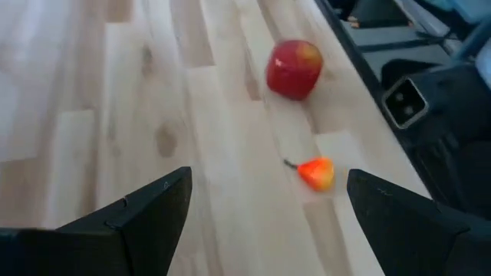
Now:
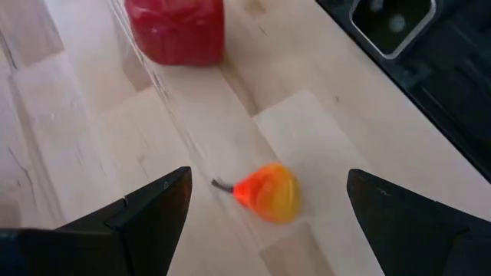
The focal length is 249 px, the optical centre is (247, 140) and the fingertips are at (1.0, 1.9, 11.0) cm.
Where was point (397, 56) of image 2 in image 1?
[404, 128]
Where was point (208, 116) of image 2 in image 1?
[289, 126]
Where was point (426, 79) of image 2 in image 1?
[418, 145]
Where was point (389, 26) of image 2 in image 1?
[404, 110]
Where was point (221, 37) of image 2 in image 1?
[313, 88]
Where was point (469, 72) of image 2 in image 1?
[440, 146]
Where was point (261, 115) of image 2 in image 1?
[318, 135]
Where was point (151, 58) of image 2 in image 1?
[270, 87]
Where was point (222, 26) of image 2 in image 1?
[316, 83]
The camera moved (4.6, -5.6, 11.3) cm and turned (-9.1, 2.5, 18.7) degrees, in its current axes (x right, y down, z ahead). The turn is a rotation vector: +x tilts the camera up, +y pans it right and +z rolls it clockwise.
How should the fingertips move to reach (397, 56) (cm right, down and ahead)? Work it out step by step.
Same point in image 1: (404, 128)
Lens distortion: small
With the camera's turn undone = (404, 128) rotated by (9.1, -2.5, -18.7) degrees = (376, 40)
Shift in x = 376 - 397 = -21 px
Pixels from centre = 376 - 247 = 129 px
Depth = (focal length × move right - pixels from centre × move ahead) / shift = (249 × 4.6 - 129 × 11.3) / (-21) = (1145.4 - 1457.7) / (-21) = -312.3 / (-21) = 14.9 cm
Right of the camera = (x - centre x) × depth / focal length = (397 - 247) × 14.9 / 249 = 9.0 cm
Down from the camera = (y - centre y) × depth / focal length = (56 - 140) × 14.9 / 249 = -5.0 cm
Offset = (right, down, depth) - fingertips = (9.0, -5.0, 14.9) - (1.0, 1.9, 11.0) = (8.0, -6.9, 3.9) cm
Between the fingers? no
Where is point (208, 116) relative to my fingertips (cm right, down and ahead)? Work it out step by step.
Same point in image 1: (289, 126)
Lens distortion: small
With the camera's turn undone = (289, 126) rotated by (9.1, -2.5, -18.7) degrees = (266, 75)
Shift in x = 266 - 208 = 58 px
Pixels from centre = 266 - 247 = 19 px
Depth = (focal length × move right - pixels from centre × move ahead) / shift = (249 × 4.6 - 19 × 11.3) / 58 = (1145.4 - 214.7) / 58 = 930.7 / 58 = 16.0 cm
Right of the camera = (x - centre x) × depth / focal length = (208 - 247) × 16.0 / 249 = -2.5 cm
Down from the camera = (y - centre y) × depth / focal length = (116 - 140) × 16.0 / 249 = -1.5 cm
Offset = (right, down, depth) - fingertips = (-2.5, -1.5, 16.0) - (1.0, 1.9, 11.0) = (-3.5, -3.4, 5.0) cm
Between the fingers? no
